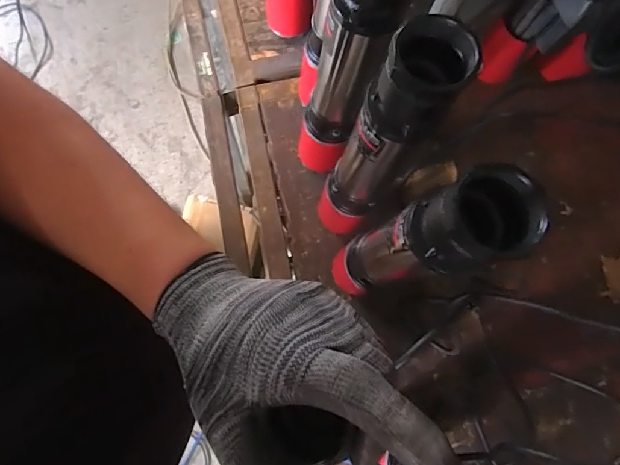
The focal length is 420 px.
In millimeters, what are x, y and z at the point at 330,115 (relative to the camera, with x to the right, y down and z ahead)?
(23, -145, 516)

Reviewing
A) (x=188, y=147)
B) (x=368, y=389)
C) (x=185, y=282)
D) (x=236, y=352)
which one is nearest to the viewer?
(x=368, y=389)

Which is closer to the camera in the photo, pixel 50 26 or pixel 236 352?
pixel 236 352

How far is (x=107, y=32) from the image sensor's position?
4.995 feet

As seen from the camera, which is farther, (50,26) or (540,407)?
(50,26)

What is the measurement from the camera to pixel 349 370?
0.19 metres

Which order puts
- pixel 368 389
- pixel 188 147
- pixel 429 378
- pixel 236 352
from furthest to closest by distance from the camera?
pixel 188 147, pixel 429 378, pixel 236 352, pixel 368 389

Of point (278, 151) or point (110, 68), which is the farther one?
point (110, 68)

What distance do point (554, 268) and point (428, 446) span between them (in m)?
0.61

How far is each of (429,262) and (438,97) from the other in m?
0.11

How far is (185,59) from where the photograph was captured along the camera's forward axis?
1511 millimetres

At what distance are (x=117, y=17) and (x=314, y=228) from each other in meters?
1.42

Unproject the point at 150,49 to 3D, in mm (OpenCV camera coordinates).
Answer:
(-604, -693, 1507)

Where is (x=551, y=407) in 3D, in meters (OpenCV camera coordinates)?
(0.343, 0.248, 0.666)

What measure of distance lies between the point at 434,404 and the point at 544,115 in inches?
19.36

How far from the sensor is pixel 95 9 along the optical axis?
154.6 centimetres

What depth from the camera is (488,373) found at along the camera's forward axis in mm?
670

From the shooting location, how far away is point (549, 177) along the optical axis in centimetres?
72.4

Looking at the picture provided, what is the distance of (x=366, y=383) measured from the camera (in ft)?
0.62

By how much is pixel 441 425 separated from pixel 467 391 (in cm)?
6.1

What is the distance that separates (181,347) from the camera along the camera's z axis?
0.25 m

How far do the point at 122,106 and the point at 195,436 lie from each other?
114.9cm

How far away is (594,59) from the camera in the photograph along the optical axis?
1.245 feet
